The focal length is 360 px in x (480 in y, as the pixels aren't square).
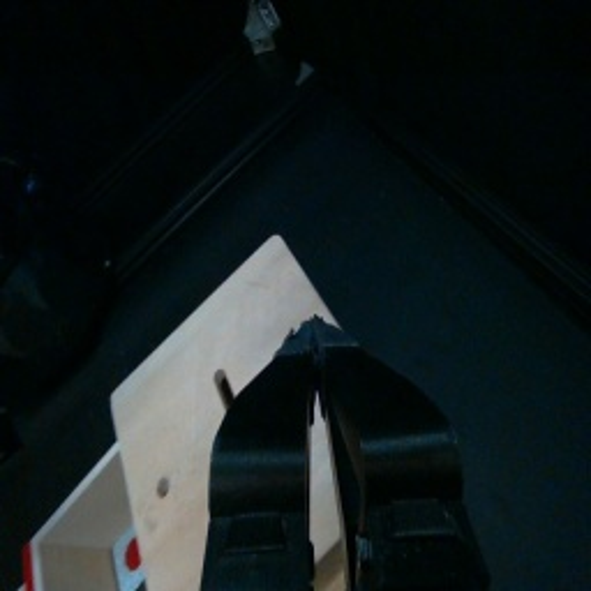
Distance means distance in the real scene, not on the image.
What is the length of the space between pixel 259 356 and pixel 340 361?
120mm

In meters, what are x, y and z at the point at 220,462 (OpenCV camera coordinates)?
(-0.015, 0.025, 0.072)

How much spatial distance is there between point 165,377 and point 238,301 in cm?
6.2

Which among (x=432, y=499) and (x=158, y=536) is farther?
(x=158, y=536)

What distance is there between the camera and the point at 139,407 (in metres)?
0.236

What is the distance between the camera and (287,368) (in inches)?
4.01

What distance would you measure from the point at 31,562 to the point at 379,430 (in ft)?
0.915

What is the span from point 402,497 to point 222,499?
3.6cm

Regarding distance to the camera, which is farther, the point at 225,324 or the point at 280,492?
the point at 225,324

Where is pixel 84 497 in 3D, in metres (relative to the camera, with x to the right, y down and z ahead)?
(-0.145, 0.104, 0.244)

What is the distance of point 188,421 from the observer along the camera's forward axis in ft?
0.719

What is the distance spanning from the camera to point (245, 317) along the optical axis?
0.235 meters

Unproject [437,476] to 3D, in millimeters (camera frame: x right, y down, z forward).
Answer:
(28, 27, 71)

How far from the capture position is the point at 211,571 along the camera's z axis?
0.215 ft

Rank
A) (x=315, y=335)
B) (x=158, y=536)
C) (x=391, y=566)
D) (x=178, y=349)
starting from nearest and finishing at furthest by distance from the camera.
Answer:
(x=391, y=566)
(x=315, y=335)
(x=158, y=536)
(x=178, y=349)

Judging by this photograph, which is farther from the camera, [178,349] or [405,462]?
[178,349]

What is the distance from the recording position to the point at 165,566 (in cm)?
18.8

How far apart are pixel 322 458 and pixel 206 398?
0.079 metres

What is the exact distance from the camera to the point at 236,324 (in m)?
0.235

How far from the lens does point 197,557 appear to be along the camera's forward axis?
18.4cm

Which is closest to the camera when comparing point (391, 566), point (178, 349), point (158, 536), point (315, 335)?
point (391, 566)

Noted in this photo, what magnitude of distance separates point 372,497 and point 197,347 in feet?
0.612

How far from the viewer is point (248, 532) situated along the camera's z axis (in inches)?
2.74
